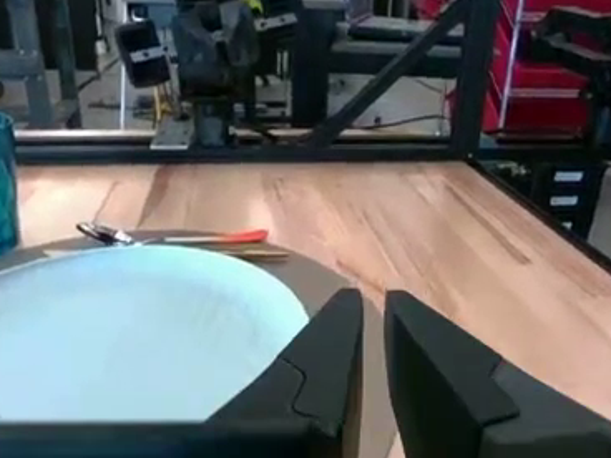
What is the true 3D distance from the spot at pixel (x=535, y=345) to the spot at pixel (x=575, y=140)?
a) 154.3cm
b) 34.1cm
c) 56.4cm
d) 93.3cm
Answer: c)
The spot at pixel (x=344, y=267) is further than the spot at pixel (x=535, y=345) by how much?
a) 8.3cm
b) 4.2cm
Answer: a)
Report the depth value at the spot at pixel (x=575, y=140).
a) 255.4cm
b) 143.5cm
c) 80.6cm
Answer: c)
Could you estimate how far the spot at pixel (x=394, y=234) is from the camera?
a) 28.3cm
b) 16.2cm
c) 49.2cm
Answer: c)
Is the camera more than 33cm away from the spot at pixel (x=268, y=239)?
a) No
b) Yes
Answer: b)
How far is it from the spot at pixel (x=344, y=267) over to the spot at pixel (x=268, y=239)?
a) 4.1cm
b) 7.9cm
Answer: b)
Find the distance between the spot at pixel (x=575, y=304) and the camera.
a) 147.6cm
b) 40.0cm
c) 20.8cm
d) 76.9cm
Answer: b)
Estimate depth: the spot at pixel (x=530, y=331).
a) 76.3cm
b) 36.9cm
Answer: b)
